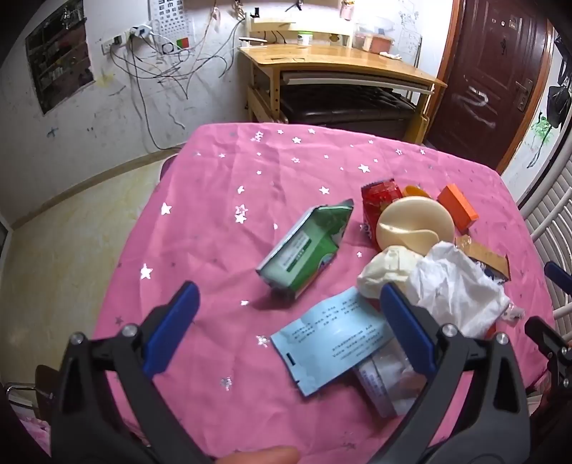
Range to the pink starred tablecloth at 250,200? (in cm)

roughly 21.5 cm

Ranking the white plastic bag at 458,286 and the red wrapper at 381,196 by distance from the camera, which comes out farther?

the red wrapper

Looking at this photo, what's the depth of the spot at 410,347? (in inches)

roughly 2.8 in

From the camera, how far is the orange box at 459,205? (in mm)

roughly 197 mm

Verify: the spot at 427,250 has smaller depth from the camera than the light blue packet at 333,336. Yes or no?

no

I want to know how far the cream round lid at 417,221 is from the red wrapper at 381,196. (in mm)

roughly 37 mm

